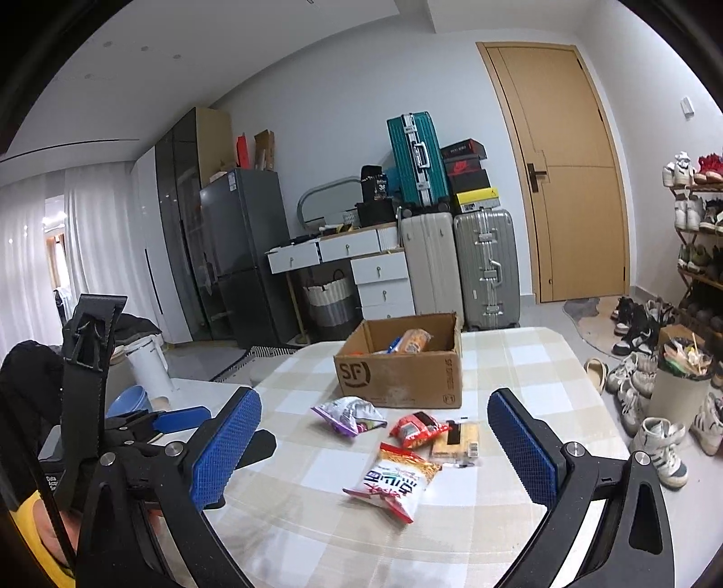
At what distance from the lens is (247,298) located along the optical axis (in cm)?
224.9

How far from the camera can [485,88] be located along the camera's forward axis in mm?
1547

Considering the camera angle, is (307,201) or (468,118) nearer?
(468,118)

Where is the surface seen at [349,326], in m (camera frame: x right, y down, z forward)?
(-0.186, 0.095, 2.142)

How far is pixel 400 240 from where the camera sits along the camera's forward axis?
1741mm

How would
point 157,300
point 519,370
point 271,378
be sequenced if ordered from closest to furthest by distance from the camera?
point 519,370
point 271,378
point 157,300

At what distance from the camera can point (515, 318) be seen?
1.66m

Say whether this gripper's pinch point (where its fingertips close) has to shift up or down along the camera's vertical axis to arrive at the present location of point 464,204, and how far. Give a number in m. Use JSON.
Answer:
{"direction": "up", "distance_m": 0.743}

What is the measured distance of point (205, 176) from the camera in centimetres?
205.9

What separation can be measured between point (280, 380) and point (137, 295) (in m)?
3.45

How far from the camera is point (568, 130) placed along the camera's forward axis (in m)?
1.47

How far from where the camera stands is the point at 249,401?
0.09m

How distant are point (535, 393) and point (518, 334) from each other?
24.1 cm

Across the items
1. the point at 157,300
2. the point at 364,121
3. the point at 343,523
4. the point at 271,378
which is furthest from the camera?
the point at 157,300

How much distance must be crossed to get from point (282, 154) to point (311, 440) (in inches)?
102.23

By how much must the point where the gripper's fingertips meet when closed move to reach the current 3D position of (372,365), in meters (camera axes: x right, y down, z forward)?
(-0.004, 0.049, 0.332)

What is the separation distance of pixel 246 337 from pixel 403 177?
6.430 feet

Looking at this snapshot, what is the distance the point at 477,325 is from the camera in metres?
1.75

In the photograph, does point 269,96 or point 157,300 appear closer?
point 269,96

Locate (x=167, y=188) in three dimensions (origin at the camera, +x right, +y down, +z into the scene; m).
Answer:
(-2.308, -1.410, 2.225)

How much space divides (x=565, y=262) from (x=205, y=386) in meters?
2.53

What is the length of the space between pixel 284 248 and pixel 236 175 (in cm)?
78.6

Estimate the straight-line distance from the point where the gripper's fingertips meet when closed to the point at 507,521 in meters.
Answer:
0.27

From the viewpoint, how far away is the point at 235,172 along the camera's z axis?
1.84m

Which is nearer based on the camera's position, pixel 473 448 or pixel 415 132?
pixel 473 448

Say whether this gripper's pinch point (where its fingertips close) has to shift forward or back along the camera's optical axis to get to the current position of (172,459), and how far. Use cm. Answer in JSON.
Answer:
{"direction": "back", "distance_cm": 7.4}

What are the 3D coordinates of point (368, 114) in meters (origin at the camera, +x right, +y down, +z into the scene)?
(-0.043, -1.675, 1.890)
